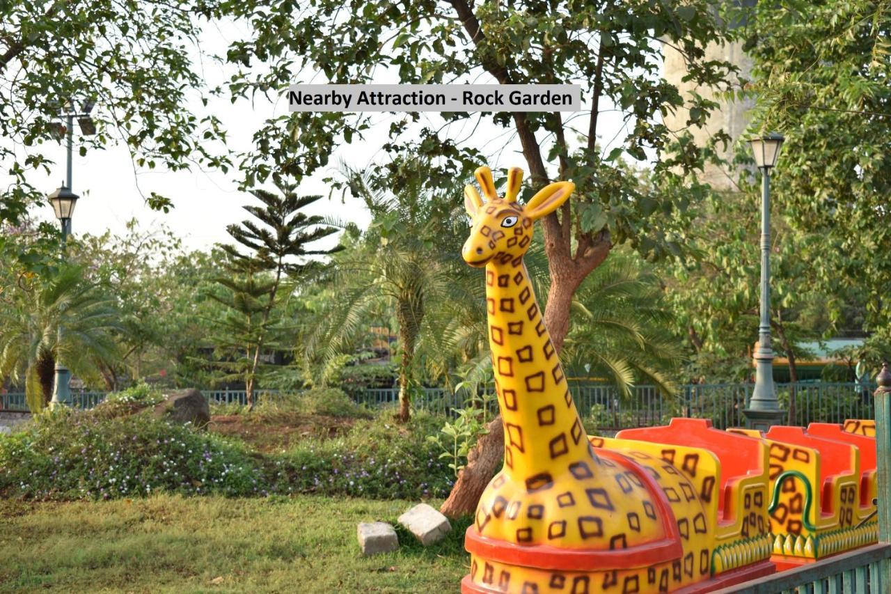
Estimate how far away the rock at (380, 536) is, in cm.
802.3
